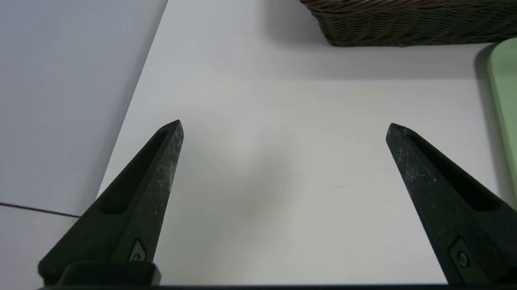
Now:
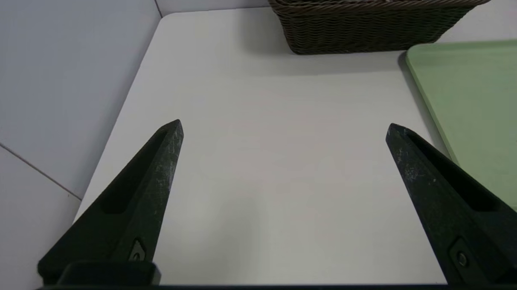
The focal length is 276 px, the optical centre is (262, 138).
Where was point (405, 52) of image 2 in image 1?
[490, 46]
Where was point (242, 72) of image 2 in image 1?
[263, 70]
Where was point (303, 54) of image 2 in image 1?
[342, 47]
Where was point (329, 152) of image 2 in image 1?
[356, 197]
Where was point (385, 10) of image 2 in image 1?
[466, 3]
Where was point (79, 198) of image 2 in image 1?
hidden
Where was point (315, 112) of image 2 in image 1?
[346, 136]
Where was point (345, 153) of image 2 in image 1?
[375, 201]
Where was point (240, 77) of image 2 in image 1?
[260, 77]
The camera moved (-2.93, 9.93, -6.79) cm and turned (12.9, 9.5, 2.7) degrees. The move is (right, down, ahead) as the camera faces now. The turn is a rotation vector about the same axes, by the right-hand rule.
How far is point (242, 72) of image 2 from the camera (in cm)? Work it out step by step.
Match in image 1: (263, 70)
Lens distortion: small
Without the rotation = (263, 70) rotated by (-12.9, -9.5, -2.7) degrees = (216, 134)
Parallax in y = 134 − 72 = 62 px
Pixels from centre = 134 − 138 = -4 px
Depth = (focal length × move down − pixels from centre × move ahead) / parallax = (276 × 9.93 − (-4) × (-6.79)) / 62 = (2740.68 − 27.16) / 62 = 2713.52 / 62 = 43.8 cm
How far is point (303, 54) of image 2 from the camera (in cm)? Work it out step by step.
Match in image 1: (342, 47)
Lens distortion: small
Without the rotation = (342, 47) rotated by (-12.9, -9.5, -2.7) degrees = (289, 112)
Parallax in y = 112 − 54 = 58 px
Pixels from centre = 112 − 138 = -26 px
Depth = (focal length × move down − pixels from centre × move ahead) / parallax = (276 × 9.93 − (-26) × (-6.79)) / 58 = (2740.68 − 176.54) / 58 = 2564.14 / 58 = 44.2 cm
